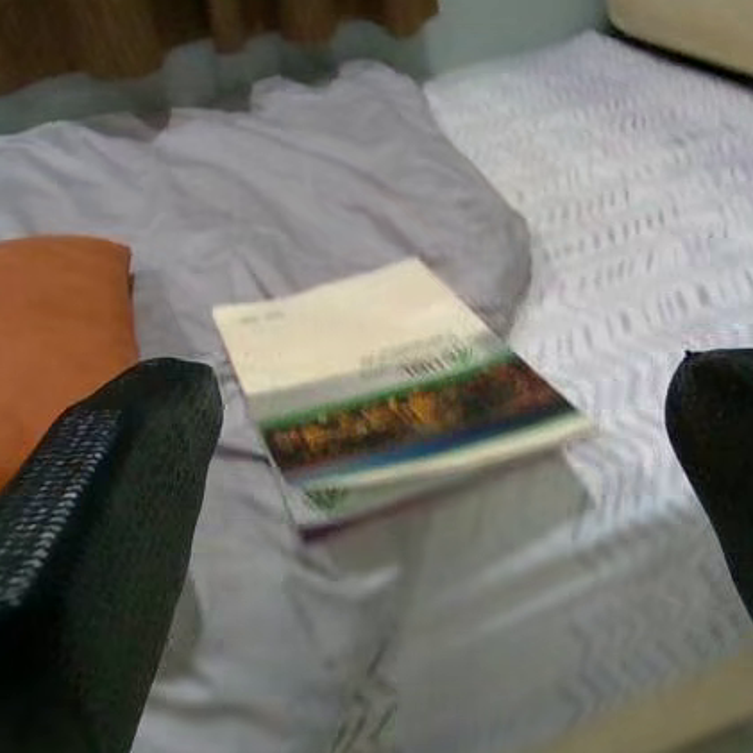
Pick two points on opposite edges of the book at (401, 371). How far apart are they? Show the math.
Physical span ≈ 19.6 cm
Edges: (258, 425), (496, 336)
Span in the image = sqrt((496 - 258)^2 + (425 - 336)^2) = 254 px
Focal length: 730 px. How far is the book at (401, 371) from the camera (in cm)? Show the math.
Depth = focal length * physical span / span in the image = 730 * 19.6 / 254 = 56.3 cm
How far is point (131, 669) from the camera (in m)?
0.07
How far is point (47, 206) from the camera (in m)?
0.91
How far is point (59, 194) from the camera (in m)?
0.94
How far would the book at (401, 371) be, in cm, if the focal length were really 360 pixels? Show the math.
Depth = focal length * physical span / span in the image = 360 * 19.6 / 254 = 27.8 cm
